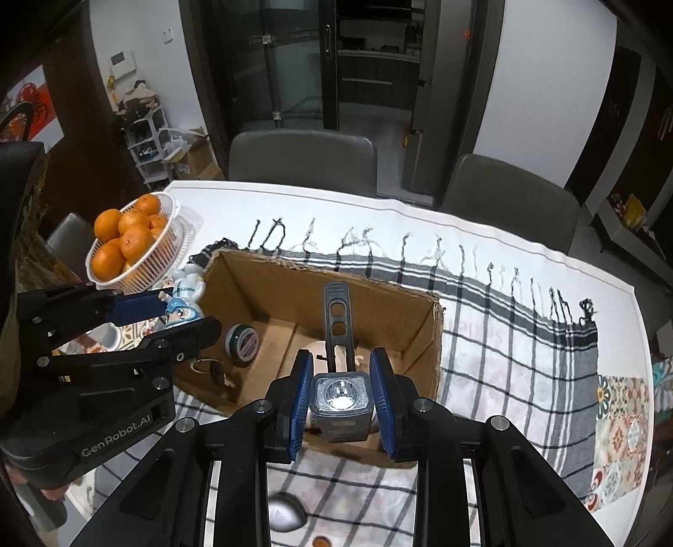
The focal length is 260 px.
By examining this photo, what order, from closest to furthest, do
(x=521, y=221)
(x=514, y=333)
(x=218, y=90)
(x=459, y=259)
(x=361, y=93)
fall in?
(x=514, y=333) → (x=459, y=259) → (x=521, y=221) → (x=218, y=90) → (x=361, y=93)

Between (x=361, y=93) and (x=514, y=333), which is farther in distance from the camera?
(x=361, y=93)

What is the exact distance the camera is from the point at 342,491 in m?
0.249

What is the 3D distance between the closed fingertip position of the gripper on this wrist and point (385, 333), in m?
0.183

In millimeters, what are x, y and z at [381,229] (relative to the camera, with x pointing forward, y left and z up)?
(473, -77, 113)

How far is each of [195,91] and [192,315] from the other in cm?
168.3

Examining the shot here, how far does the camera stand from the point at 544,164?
2.977 feet

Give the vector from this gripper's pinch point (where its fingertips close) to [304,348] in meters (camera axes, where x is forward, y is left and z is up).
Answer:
(0.185, 0.045, -0.035)

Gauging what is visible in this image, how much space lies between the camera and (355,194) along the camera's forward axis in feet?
1.752

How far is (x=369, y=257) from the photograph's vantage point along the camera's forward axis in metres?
0.437

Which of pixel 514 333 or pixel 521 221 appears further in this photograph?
pixel 521 221

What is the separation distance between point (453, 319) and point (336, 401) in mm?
323

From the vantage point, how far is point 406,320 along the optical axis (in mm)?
264

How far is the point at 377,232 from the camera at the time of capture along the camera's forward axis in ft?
1.532

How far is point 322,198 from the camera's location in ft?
1.718

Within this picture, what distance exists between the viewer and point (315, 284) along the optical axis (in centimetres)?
25.5

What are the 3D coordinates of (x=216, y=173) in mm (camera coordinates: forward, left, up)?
(1500, 841, 798)

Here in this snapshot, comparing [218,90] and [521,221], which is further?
[218,90]

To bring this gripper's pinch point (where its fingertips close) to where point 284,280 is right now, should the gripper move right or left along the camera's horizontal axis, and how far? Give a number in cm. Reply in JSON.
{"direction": "left", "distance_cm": 5.9}

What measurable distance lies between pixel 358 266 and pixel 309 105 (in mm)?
1259

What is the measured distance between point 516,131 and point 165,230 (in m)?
1.405

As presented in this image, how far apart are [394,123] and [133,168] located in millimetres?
2524

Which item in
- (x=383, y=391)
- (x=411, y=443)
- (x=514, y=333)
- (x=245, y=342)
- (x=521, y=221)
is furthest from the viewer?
(x=521, y=221)

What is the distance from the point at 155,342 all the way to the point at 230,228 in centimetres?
43.8

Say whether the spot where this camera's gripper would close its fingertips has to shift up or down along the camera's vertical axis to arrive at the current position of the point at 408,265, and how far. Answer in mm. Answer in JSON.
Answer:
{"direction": "up", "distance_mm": 78}

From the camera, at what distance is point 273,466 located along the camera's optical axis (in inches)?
10.46

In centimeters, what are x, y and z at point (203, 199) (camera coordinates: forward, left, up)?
(54.9, 33.6, 22.3)
